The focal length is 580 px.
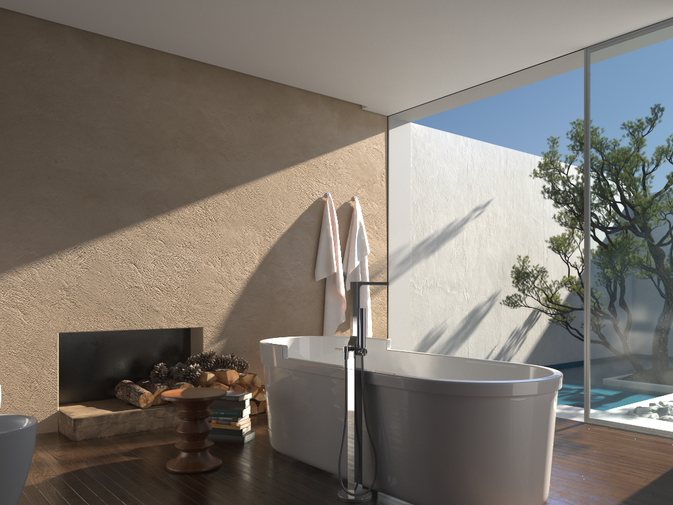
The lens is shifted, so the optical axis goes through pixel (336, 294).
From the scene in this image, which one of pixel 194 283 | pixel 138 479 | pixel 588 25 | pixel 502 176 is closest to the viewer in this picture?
pixel 138 479

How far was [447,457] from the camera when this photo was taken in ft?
8.59

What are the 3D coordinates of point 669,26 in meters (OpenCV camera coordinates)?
(2.39, -1.93, 4.18)

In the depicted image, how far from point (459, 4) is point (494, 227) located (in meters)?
4.04

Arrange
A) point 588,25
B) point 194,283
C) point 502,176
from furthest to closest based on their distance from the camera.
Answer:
point 502,176
point 194,283
point 588,25

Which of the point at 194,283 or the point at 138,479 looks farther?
the point at 194,283

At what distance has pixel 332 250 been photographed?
5.79 meters

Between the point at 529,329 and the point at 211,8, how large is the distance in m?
5.99

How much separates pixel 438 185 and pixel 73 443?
4.85m

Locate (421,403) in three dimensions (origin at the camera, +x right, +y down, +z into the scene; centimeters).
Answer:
(39, 50, 267)

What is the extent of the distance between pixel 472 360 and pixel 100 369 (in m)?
3.03

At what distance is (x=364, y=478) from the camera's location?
302 centimetres

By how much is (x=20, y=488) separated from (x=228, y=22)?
10.9ft

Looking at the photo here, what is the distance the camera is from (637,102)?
4.35 m

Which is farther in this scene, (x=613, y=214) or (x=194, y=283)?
(x=194, y=283)

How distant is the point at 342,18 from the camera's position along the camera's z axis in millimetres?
4152

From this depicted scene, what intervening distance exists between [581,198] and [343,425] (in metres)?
4.90

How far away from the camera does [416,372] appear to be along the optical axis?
150 inches

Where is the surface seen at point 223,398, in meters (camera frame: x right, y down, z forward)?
(-0.78, 0.72, 4.00)

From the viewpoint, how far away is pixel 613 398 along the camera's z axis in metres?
4.49

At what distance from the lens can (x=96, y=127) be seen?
4.50m

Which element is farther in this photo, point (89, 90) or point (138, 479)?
point (89, 90)

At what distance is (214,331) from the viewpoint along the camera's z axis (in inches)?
202
